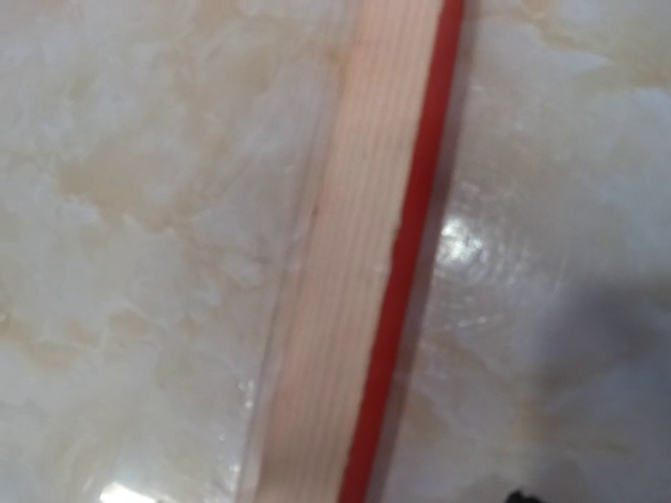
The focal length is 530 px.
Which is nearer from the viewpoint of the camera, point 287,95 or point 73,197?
point 287,95

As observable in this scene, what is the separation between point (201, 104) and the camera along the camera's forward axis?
0.434 ft

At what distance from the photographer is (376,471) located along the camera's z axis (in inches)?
4.16

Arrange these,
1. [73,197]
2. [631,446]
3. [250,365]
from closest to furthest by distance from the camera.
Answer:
[631,446], [250,365], [73,197]

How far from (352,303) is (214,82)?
0.235 ft

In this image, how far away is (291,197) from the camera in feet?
0.39

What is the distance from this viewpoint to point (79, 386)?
0.14 meters

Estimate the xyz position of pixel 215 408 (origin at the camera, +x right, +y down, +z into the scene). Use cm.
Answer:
(-2.7, 3.7, 12.1)

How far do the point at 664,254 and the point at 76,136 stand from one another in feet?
0.51

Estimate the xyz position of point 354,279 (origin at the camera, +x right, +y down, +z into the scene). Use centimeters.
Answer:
(0.4, 0.5, 9.7)

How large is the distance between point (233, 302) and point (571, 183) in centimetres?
7.8

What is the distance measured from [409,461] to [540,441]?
0.03m

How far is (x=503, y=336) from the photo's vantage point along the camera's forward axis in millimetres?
100

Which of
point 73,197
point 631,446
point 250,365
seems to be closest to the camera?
point 631,446

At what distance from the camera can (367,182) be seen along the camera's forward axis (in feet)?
0.32

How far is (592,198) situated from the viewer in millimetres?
97

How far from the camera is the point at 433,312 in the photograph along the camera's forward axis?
0.11 metres

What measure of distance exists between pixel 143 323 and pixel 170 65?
0.228 ft

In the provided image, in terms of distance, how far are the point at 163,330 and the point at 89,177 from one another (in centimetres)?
5.1

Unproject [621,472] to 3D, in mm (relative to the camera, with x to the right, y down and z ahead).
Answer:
(55, 41, 89)

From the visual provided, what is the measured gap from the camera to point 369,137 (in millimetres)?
99

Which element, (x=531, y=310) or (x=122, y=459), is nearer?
(x=531, y=310)
